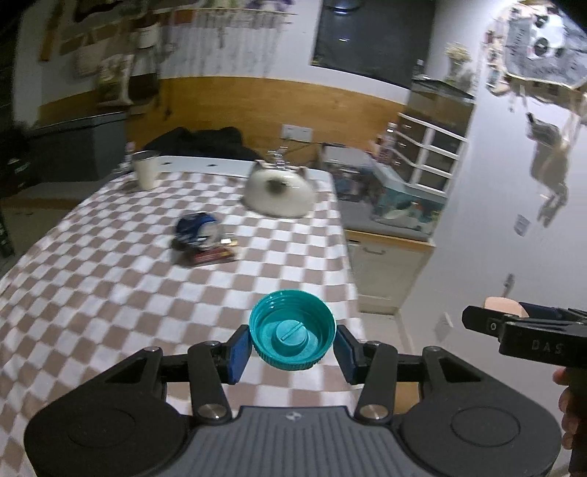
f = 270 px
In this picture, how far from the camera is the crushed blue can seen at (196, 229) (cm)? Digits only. 43.9
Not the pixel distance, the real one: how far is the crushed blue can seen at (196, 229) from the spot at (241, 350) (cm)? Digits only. 36.2
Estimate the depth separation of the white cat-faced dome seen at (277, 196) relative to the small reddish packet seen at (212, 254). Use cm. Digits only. 14.3
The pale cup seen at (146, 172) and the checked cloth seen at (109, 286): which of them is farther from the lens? pale cup
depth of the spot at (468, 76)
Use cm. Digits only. 78.7
